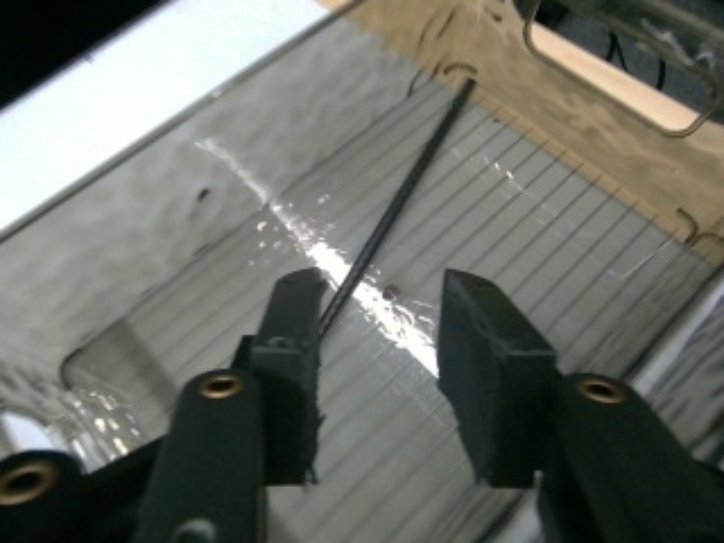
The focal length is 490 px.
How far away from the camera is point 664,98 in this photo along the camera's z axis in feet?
0.682

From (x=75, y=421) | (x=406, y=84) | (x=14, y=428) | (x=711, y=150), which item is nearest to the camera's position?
(x=14, y=428)

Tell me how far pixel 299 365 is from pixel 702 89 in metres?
0.200

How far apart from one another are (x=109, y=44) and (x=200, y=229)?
161 millimetres

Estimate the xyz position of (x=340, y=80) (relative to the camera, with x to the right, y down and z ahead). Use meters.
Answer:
(-0.010, -0.084, 0.215)

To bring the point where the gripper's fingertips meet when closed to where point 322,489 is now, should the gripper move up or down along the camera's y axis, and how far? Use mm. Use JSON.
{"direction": "down", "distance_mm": 75}

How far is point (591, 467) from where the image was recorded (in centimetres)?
5.7

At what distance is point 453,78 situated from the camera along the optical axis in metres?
0.266

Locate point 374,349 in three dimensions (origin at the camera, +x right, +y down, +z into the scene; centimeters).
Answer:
(0.5, 3.2, 20.5)

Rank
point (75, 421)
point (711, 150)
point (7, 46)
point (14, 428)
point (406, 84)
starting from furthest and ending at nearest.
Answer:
1. point (7, 46)
2. point (406, 84)
3. point (711, 150)
4. point (75, 421)
5. point (14, 428)

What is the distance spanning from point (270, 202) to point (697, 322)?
19.1 cm

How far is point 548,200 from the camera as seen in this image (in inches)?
9.23

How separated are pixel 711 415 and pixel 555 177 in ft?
0.439

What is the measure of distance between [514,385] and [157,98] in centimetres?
26.4

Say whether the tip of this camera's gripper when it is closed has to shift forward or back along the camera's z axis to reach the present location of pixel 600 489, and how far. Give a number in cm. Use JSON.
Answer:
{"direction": "back", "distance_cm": 5.9}

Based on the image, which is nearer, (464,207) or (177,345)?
(177,345)

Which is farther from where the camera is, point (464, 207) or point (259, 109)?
point (464, 207)

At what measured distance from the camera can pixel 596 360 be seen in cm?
20.2

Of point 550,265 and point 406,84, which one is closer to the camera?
point 550,265

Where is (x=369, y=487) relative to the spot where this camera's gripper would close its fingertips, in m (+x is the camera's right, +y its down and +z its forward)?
(0.001, 0.074, 0.070)

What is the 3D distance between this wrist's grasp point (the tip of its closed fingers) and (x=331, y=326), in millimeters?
99

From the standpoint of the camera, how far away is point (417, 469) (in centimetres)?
18.5

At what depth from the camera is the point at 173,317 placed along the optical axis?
8.33 inches

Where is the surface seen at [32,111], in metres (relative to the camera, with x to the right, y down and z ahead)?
(-0.185, -0.090, 0.264)

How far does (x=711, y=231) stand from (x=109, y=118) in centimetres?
30.0

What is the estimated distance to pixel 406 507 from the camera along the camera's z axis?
0.180 metres

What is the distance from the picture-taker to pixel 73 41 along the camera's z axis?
0.297m
